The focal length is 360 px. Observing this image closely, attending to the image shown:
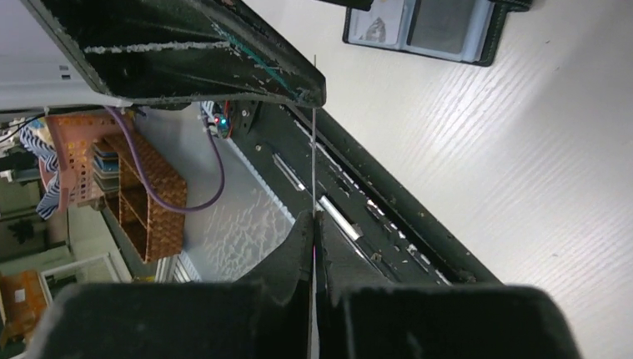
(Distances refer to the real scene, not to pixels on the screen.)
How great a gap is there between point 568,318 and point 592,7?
0.759ft

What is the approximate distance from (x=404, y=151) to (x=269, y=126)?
213mm

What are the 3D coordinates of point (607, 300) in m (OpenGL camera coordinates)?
(0.216, -0.090, -0.265)

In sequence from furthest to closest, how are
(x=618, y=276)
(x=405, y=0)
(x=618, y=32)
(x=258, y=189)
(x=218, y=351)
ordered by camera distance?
(x=258, y=189) > (x=405, y=0) > (x=618, y=276) > (x=618, y=32) > (x=218, y=351)

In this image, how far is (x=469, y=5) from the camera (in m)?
0.279

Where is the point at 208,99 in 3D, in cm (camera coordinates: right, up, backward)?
(-4.0, 3.0, -13.4)

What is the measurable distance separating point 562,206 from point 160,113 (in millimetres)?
720

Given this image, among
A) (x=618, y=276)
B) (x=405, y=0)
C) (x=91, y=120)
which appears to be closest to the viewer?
(x=618, y=276)

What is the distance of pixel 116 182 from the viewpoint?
31.19 inches

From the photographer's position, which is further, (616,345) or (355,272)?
(616,345)

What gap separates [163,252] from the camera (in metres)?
0.766

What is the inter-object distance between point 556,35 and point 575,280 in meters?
0.185

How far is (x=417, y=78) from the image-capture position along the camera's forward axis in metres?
0.335

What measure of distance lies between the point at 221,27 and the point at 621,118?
0.266 m

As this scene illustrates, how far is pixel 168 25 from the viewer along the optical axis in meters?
0.116

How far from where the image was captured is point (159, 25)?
0.116 metres

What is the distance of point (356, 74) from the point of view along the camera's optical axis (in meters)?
0.384

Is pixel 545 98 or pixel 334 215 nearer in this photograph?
pixel 545 98

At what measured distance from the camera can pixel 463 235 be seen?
335 millimetres

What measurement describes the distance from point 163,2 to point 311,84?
0.051m

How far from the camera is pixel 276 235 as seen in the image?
0.542 metres

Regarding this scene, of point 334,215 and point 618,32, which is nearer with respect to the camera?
point 618,32

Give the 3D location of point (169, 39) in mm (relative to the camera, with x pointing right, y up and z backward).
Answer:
(-47, 45, -116)
